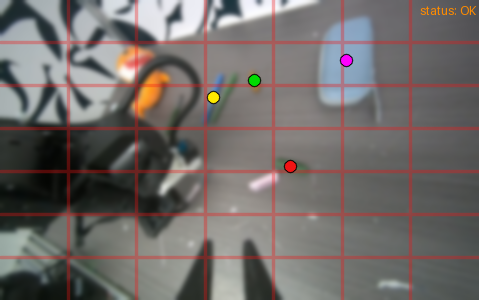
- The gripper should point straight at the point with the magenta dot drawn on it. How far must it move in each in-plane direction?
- Relative to where the gripper currently aims, the point with the magenta dot drawn on it lies 21.7 cm right and 8.9 cm up.
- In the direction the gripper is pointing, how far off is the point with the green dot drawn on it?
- Looking down the gripper's axis, the fingertips are behind the point with the green dot drawn on it by 37.1 cm.
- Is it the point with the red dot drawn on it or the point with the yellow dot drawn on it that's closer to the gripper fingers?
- When the point with the red dot drawn on it and the point with the yellow dot drawn on it are compared by distance to the fingertips, the closer is the point with the red dot drawn on it.
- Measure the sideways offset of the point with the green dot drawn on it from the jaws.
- The left/right gap between the gripper fingers and the point with the green dot drawn on it measures 6.5 cm right.
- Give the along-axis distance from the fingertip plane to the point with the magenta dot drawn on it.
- The fingertips would draw even with the point with the magenta dot drawn on it after a forward move of 27.7 cm.
